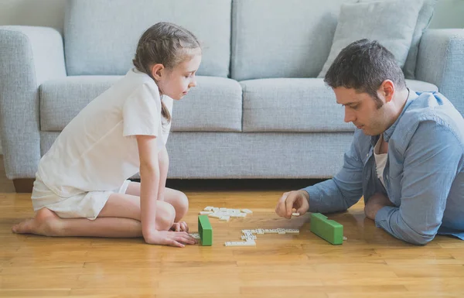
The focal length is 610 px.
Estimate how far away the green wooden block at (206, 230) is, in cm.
198.4
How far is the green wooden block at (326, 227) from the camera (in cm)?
204.9
